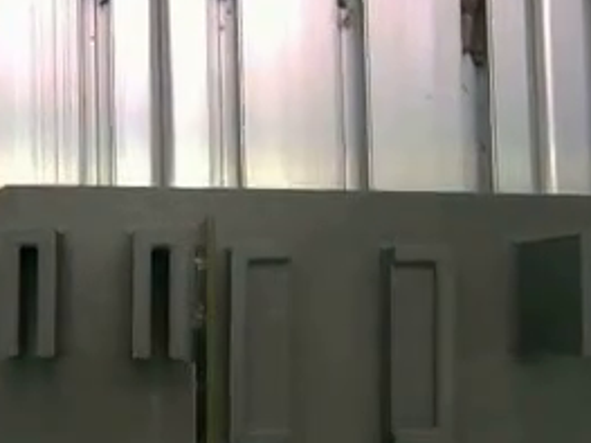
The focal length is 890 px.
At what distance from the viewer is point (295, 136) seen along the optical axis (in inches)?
11.11

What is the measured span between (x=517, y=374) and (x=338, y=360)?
5.5 cm

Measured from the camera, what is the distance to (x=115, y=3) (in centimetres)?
27.5

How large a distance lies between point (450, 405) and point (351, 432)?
3.0cm

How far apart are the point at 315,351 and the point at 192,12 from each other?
11.1 cm

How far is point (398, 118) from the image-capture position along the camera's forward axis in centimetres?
28.9

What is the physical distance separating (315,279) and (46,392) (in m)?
0.086

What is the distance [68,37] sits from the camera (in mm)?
271

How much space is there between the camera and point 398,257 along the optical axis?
0.265 metres

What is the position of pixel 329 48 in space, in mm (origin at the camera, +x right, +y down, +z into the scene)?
(10, -54, 287)

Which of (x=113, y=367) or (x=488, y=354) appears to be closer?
(x=113, y=367)

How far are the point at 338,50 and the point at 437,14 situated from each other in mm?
33

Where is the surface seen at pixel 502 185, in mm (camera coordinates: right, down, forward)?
(63, -11, 294)

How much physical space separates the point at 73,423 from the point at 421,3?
0.169 metres

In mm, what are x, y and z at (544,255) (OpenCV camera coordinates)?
(69, 10, 264)

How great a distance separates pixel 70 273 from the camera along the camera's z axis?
255 mm

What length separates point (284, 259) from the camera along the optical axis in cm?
26.1

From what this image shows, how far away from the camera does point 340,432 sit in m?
0.268

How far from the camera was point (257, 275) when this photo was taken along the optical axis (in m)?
0.259
